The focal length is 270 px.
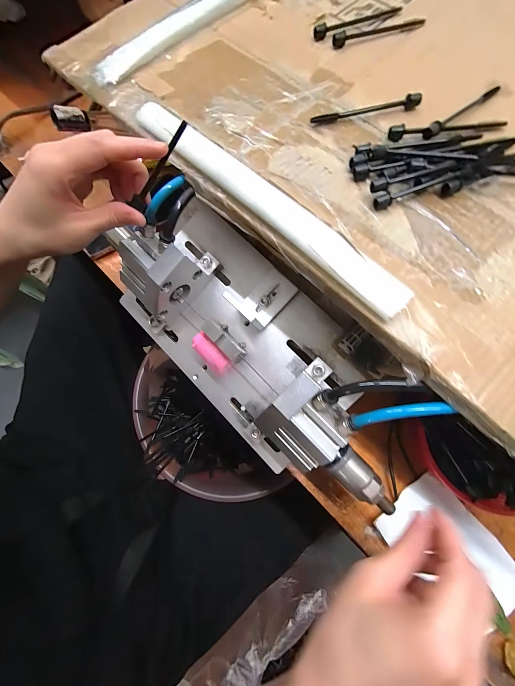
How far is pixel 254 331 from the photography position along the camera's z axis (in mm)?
297

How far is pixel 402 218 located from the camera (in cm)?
22.0

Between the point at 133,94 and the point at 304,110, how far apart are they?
0.575ft

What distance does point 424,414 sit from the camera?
0.19 meters

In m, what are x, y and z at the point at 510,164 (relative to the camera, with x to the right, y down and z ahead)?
(0.206, -0.144, 0.229)

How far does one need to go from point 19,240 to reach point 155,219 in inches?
4.21

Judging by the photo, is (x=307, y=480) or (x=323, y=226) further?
(x=307, y=480)

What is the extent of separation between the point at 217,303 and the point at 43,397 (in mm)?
372

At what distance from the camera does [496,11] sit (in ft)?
1.02

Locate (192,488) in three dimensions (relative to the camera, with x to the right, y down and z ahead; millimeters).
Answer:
(-109, 244, 429)

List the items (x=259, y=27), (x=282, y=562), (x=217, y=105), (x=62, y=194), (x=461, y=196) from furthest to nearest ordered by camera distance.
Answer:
(x=282, y=562) > (x=259, y=27) > (x=217, y=105) > (x=461, y=196) > (x=62, y=194)

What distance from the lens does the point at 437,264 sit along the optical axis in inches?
8.10

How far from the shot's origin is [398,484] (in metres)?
0.28

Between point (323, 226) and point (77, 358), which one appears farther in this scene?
point (77, 358)

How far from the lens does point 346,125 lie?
25.8cm

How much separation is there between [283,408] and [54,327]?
1.360 feet

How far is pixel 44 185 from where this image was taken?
183mm

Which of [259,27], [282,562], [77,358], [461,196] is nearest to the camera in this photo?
[461,196]

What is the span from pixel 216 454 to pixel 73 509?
22.6cm

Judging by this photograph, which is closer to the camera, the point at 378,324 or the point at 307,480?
the point at 378,324

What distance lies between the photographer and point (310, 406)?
0.724ft

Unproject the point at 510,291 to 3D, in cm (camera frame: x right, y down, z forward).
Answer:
(18.1, -3.6, 19.7)

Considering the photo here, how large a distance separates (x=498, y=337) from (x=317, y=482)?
210 mm
